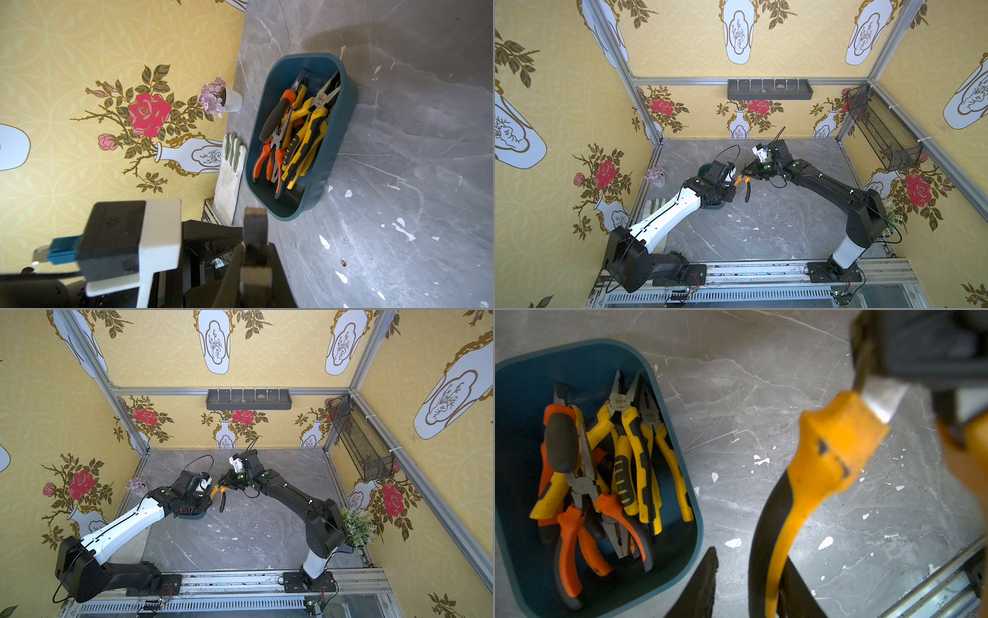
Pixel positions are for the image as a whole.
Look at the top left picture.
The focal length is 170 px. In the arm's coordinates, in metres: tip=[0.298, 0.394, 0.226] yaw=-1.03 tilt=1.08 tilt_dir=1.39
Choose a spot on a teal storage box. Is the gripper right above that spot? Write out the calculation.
Teal storage box: pixel (338, 128)
Spot straight below the gripper: (392, 215)
Offset right in the image ≈ -0.039 m
Offset up in the image ≈ 0.108 m
Image right, in the arm's axes = (cos(yaw), sin(yaw)) = (cos(-1.03), sin(-1.03)) = (0.515, -0.857)
Image up, in the arm's axes = (-sin(yaw), cos(yaw)) = (0.857, 0.515)
Move = offset right × image right + offset up × image up = -0.039 × (0.515, -0.857) + 0.108 × (0.857, 0.515) = (0.072, 0.089) m
Target = tip + move = (0.298, 0.394) + (0.072, 0.089) = (0.370, 0.483) m
Length of the move = √(0.072² + 0.089²) = 0.114 m
Lined up (within 0.02 m)? 0.114 ≥ 0.02, so no
